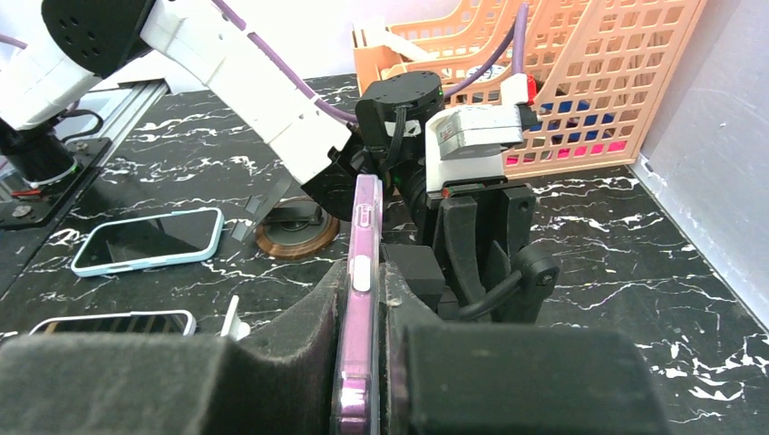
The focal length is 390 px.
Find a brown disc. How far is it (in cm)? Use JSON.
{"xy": [321, 233], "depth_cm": 42.2}
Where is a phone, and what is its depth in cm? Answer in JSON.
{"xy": [169, 239], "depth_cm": 43.3}
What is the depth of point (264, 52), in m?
0.330
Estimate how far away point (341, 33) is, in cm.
72.7
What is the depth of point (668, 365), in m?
0.300
